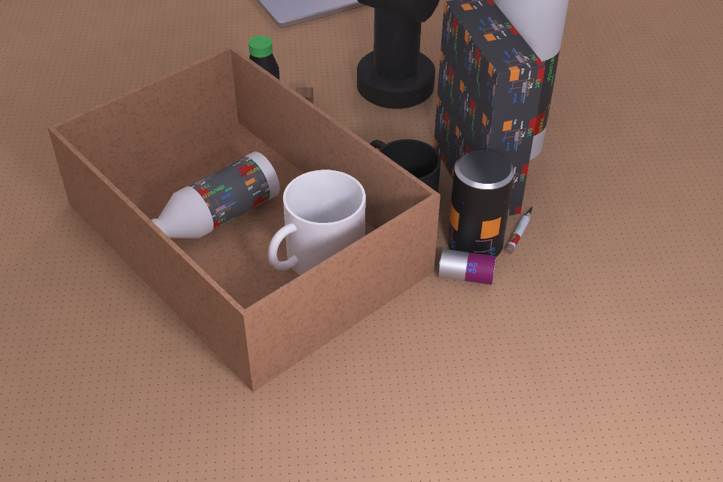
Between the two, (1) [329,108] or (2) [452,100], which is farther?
(1) [329,108]

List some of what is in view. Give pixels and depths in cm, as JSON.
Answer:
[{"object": "box", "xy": [486, 89], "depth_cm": 103.8}, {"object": "can", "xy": [480, 202], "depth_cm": 103.4}]

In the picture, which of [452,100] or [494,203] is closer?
[494,203]

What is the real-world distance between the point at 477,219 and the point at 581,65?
46.0 centimetres

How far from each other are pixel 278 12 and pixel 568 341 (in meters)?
0.740

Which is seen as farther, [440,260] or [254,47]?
[254,47]

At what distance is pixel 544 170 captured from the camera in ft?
4.016

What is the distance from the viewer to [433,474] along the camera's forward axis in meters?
0.903

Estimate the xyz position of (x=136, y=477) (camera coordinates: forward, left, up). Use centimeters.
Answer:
(89.9, 21.4, -22.5)

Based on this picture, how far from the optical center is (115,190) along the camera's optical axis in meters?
1.012

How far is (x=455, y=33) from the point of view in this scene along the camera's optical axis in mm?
1094

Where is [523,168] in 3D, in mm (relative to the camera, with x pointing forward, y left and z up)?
(1111, -190, 85)

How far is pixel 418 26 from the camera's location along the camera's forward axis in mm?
1265

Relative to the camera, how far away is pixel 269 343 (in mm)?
942

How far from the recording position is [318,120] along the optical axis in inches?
44.14

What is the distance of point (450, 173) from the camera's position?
1.214 m

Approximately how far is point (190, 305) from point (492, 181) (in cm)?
34.9

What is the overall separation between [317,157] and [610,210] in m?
0.369
